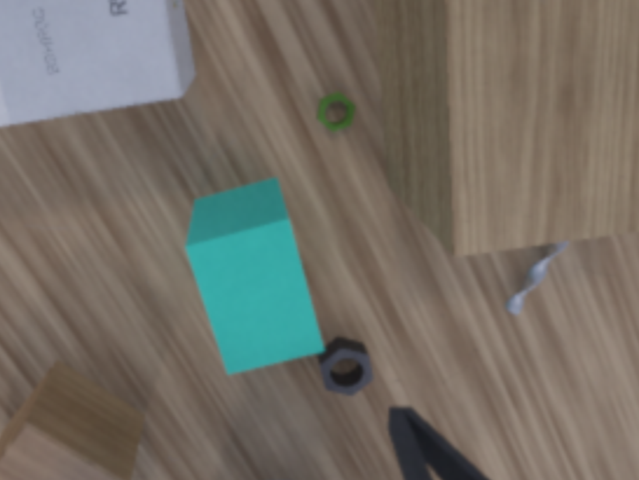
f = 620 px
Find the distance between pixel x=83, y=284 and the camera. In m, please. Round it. approximately 0.19 metres
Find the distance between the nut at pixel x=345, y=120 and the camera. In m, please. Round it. approximately 0.18 metres
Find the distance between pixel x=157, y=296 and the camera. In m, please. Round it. approximately 0.20 metres
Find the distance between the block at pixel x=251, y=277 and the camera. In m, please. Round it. approximately 0.15 metres
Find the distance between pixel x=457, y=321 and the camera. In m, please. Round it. approximately 0.21 metres
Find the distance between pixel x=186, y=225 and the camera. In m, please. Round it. approximately 0.19 metres
